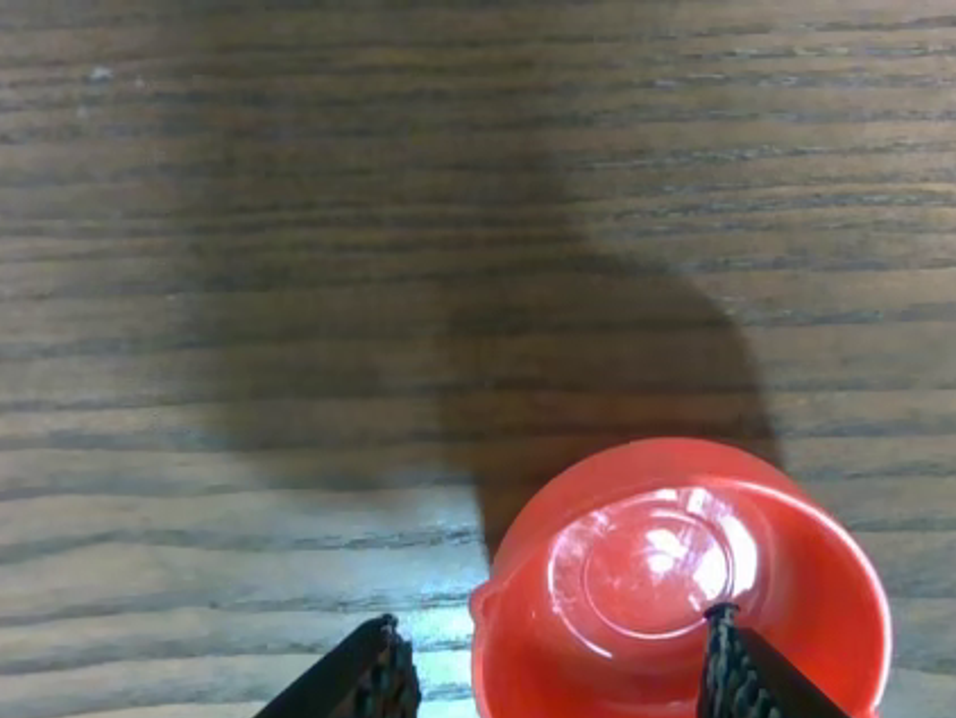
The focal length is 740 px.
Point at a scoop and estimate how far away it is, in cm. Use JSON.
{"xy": [671, 531], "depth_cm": 13.1}
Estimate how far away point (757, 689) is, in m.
0.078
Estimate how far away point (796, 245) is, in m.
0.134
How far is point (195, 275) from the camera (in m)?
0.127
